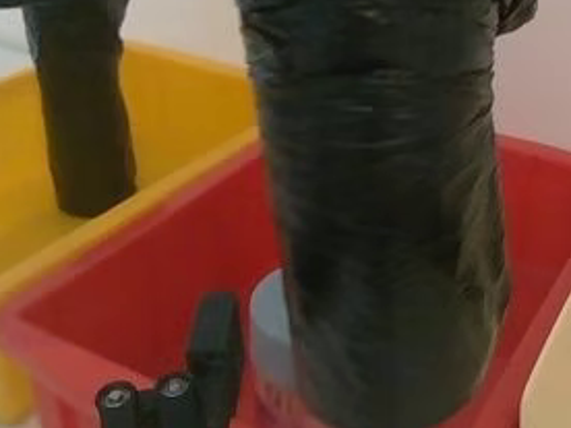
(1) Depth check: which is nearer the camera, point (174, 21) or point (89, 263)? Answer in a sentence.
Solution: Point (89, 263) is in front.
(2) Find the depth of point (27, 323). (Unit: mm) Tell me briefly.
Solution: Roughly 319 millimetres from the viewpoint.
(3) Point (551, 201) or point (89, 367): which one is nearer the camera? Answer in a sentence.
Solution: Point (89, 367) is nearer the lens.
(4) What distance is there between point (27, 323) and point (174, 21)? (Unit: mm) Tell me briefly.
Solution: roughly 365 millimetres
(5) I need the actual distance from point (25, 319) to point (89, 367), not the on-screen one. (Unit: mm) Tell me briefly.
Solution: About 41 millimetres apart.
